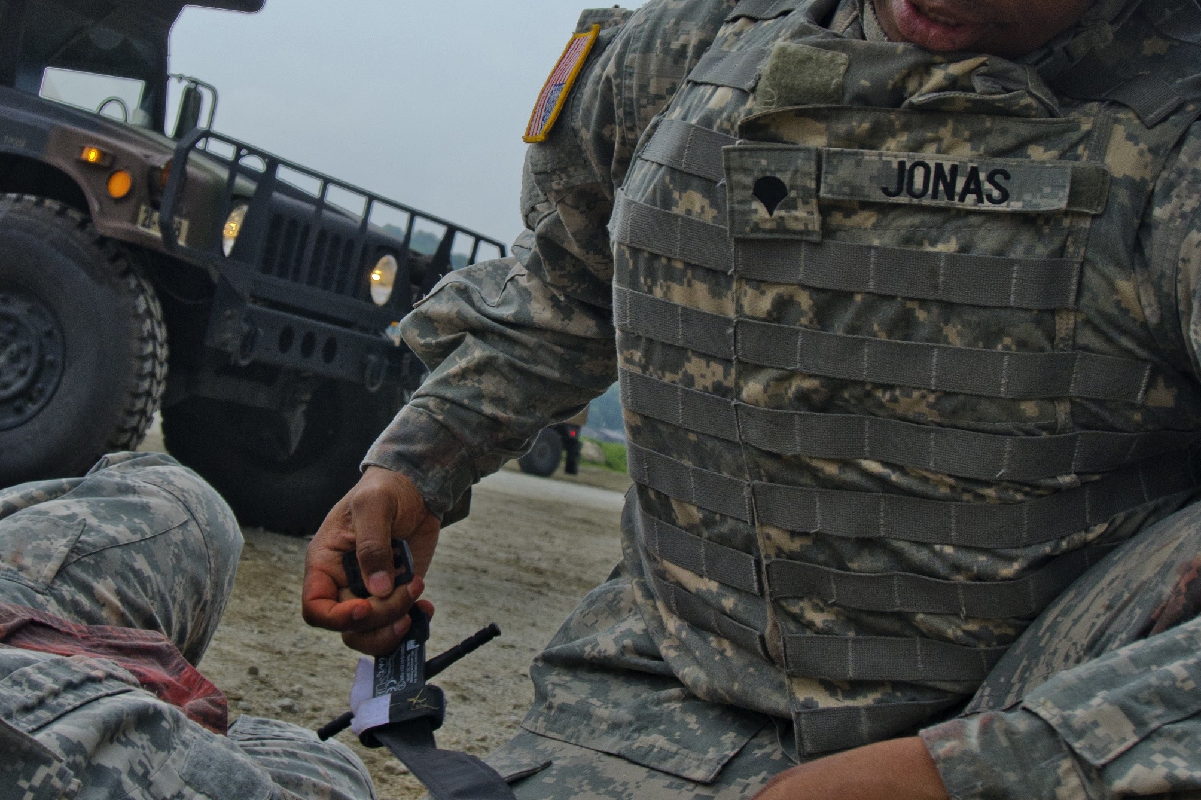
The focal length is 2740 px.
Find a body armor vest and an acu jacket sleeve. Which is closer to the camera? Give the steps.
Body armor vest: pixel (906, 337), depth ~ 144.5 cm
Acu jacket sleeve: pixel (552, 268), depth ~ 173.3 cm
Compare the depths: 144.5 < 173.3
Answer: body armor vest
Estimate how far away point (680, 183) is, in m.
1.53
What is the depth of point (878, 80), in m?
1.44
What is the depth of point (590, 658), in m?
1.65
